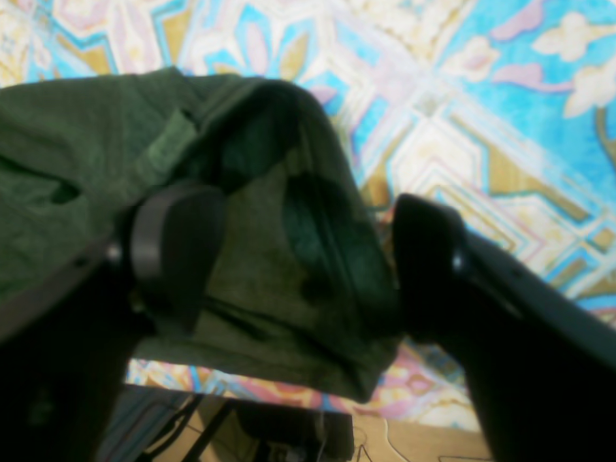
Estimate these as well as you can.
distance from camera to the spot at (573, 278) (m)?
around 0.135 meters
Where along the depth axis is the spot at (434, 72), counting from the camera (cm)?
around 12.6 centimeters
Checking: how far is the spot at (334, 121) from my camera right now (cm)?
around 13.9 centimeters
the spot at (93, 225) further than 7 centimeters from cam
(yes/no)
yes
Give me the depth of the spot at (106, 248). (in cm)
around 7.7 centimeters
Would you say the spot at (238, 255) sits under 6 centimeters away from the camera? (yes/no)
no
